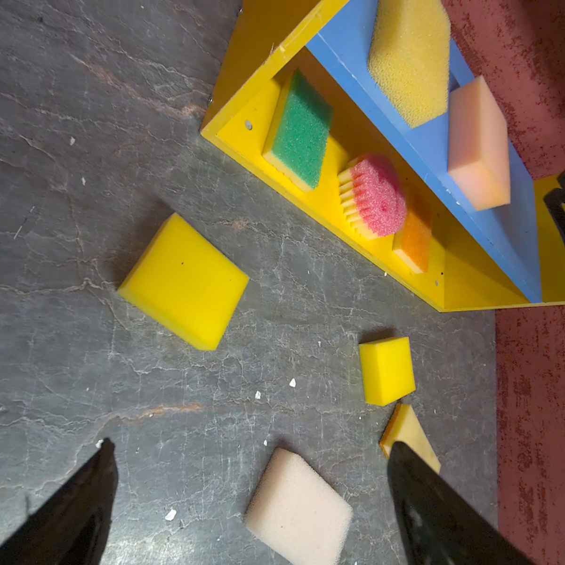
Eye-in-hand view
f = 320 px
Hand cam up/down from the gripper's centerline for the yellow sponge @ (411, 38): Up
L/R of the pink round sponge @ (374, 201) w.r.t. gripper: Right
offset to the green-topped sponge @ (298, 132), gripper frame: Right: 5.6 centimetres; up: 6.7 centimetres; forward: 32.4 centimetres
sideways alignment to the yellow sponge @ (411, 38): Right: 11.9 centimetres
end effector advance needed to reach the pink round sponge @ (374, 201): 33.2 centimetres
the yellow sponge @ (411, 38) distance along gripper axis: 21.7 centimetres
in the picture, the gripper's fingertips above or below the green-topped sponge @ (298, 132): Below
